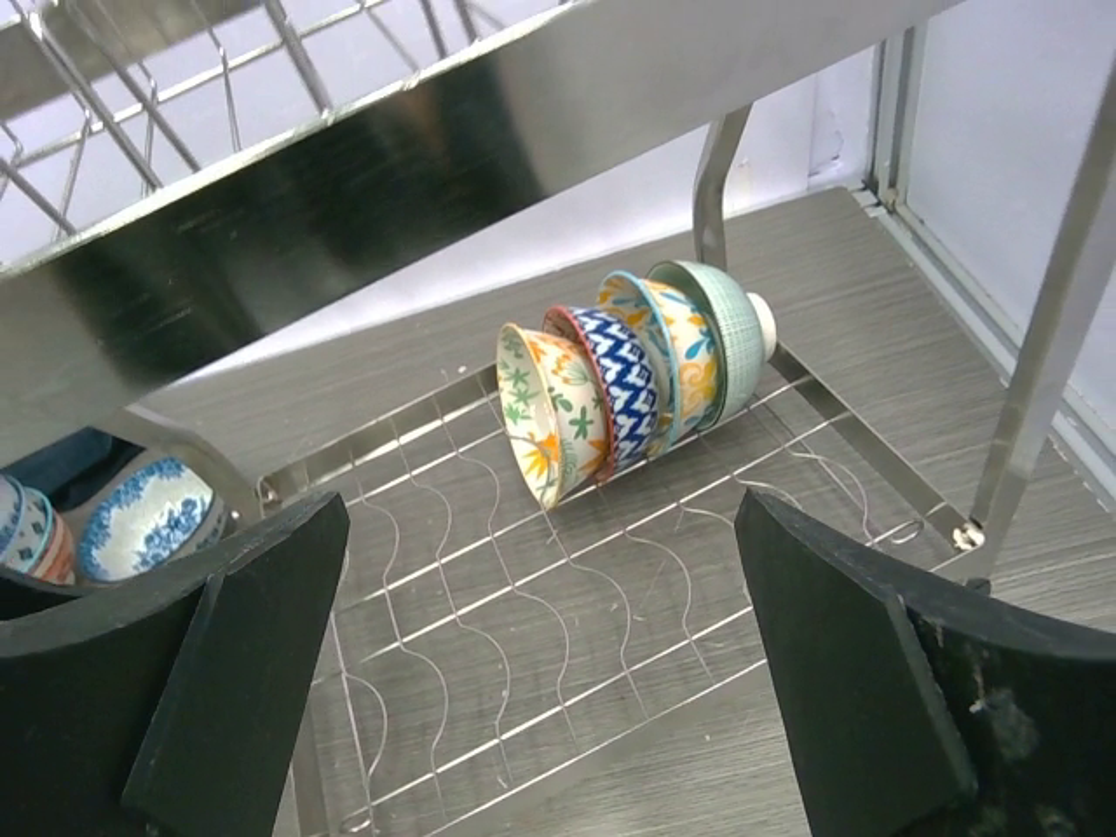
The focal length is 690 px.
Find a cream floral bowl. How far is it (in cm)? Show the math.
Location: (551, 401)
Endpoints: (540, 331), (567, 491)
Apparent size = sqrt((567 - 540)**2 + (491 - 331)**2) = 162 px
Real size ~ 9.9 cm
Depth = focal length * real size / apparent size = 690 * 9.9 / 162 = 42.2 cm
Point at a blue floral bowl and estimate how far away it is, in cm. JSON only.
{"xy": [161, 513], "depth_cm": 58.1}
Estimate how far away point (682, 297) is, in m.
0.417
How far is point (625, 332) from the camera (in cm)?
40.9
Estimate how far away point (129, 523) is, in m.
0.568
